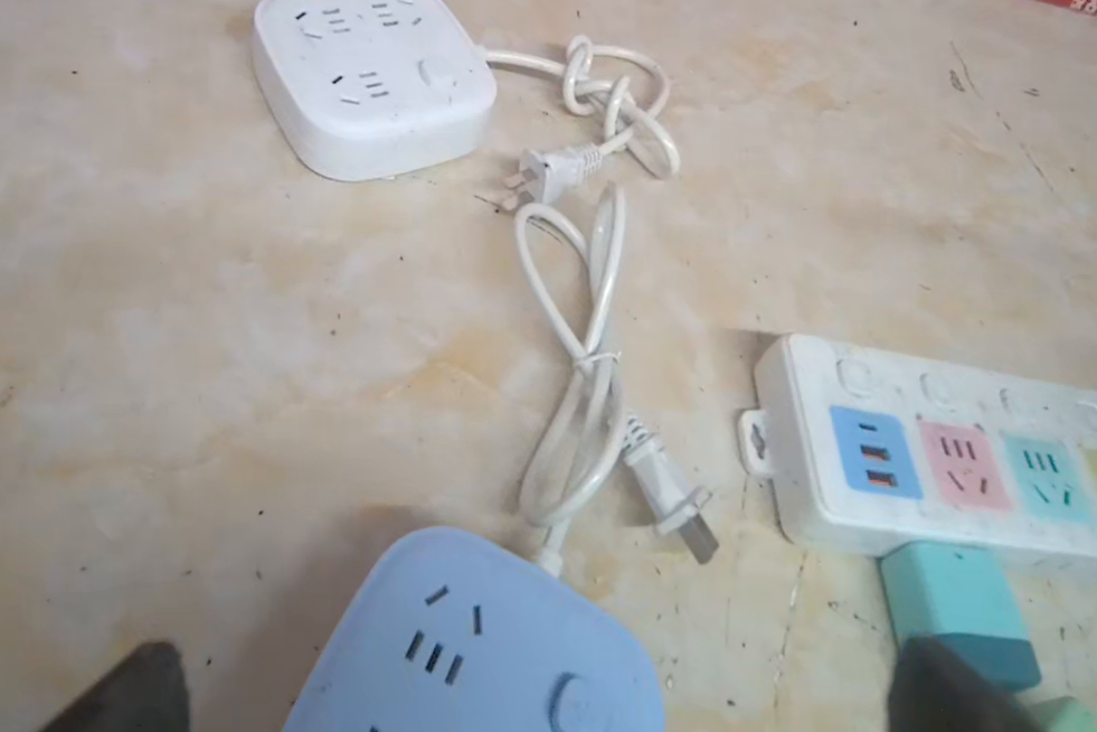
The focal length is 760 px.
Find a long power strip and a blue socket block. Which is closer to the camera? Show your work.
Long power strip: pixel (905, 449), depth ≈ 30.4 cm
Blue socket block: pixel (949, 598), depth ≈ 27.4 cm
Compare the depths: 27.4 < 30.4
Closer: blue socket block
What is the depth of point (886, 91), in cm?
52.3
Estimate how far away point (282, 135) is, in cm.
34.6
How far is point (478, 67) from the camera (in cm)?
36.5
